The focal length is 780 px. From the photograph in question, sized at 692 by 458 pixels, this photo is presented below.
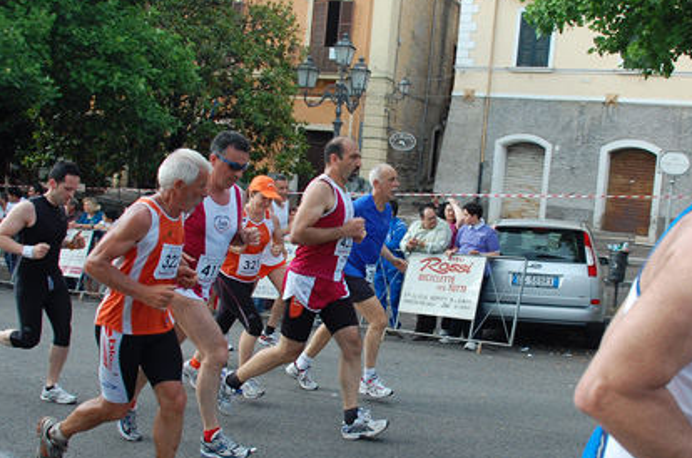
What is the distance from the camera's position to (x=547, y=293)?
33.3ft

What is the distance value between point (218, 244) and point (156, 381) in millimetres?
1525

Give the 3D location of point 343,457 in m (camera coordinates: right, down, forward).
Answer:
(-0.02, 1.56, 5.30)

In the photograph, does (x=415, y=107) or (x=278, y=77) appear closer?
(x=278, y=77)

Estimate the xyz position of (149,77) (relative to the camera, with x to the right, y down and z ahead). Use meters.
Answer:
(-4.67, -3.60, 19.06)

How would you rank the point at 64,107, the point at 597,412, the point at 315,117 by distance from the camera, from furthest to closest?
the point at 315,117 → the point at 64,107 → the point at 597,412

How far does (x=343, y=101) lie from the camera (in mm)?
16568

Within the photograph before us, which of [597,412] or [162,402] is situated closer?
[597,412]

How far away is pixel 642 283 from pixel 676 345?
0.18 meters

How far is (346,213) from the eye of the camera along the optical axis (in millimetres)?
5854

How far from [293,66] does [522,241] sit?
16.7 metres

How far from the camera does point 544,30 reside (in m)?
12.7

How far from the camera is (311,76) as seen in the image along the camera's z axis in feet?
53.8

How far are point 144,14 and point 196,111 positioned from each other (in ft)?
14.9

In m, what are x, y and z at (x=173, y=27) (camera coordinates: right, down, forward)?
(-4.95, -5.78, 22.97)

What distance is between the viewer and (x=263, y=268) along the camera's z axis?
26.8 feet

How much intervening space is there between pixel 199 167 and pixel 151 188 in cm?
2155

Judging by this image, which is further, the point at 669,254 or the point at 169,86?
the point at 169,86

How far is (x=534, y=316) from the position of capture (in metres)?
10.2

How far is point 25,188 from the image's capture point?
22350mm

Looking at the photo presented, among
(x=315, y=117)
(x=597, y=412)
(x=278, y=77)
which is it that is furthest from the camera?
(x=315, y=117)

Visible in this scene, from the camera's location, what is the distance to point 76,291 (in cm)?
1424

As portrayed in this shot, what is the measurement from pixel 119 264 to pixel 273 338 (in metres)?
4.79
